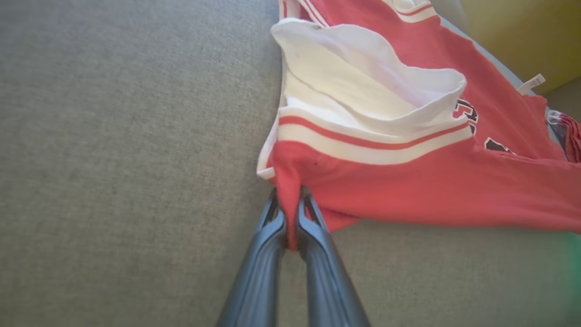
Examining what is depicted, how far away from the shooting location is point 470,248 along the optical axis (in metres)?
0.172

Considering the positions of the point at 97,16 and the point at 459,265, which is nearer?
the point at 97,16

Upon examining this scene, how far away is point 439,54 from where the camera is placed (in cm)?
22.4

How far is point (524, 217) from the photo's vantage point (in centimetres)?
17.7

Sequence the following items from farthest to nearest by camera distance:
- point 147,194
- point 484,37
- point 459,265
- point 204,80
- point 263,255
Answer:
point 484,37, point 459,265, point 204,80, point 147,194, point 263,255

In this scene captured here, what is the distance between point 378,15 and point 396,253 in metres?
0.204

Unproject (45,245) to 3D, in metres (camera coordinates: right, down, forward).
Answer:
(-0.094, 0.028, 0.079)

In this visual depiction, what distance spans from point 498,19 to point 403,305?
0.818 meters

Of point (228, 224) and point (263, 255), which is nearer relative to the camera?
point (263, 255)

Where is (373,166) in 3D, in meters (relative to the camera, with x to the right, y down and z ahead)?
(0.045, -0.003, 0.122)

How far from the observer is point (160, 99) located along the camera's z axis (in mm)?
107

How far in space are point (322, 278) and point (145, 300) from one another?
0.079 m

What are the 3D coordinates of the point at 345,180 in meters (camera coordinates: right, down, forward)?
(0.029, 0.004, 0.118)

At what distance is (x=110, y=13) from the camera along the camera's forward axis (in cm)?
11.1

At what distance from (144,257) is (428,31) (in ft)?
0.992

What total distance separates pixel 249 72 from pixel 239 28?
3.4cm

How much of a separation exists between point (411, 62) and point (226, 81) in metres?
0.166

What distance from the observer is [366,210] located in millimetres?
124

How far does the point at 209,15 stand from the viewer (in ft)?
0.440

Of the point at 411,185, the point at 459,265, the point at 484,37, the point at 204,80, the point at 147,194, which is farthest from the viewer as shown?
the point at 484,37

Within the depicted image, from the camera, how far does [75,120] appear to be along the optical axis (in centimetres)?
9.1

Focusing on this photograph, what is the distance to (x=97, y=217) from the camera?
8.7 cm

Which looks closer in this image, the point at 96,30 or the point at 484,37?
the point at 96,30
